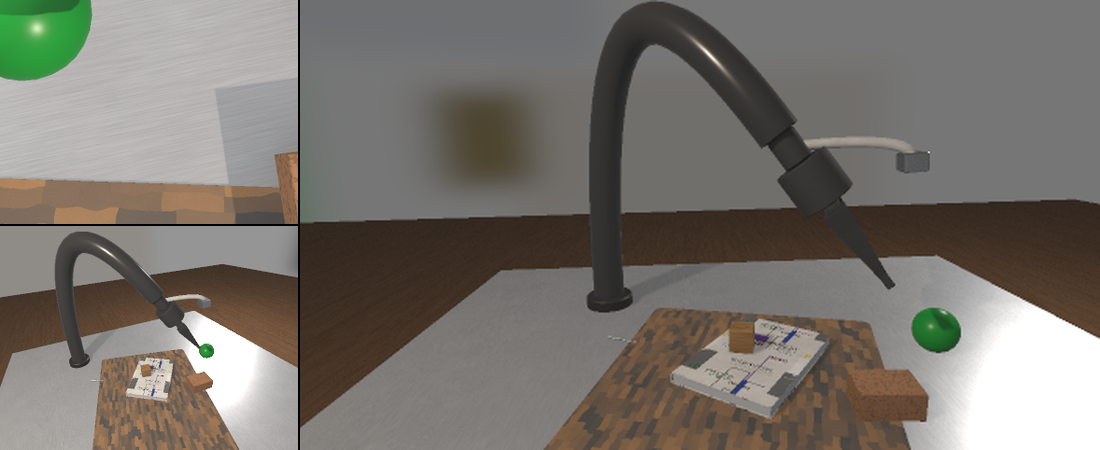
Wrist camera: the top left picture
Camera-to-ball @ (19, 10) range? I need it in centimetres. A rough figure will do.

22

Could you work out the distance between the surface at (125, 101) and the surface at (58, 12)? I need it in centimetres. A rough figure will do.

7

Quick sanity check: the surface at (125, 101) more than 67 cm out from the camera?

no

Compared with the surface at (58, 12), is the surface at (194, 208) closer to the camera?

no

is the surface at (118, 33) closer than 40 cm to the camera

yes

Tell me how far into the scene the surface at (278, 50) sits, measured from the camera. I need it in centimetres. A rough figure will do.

28

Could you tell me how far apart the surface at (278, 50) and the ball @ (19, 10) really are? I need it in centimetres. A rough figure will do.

14

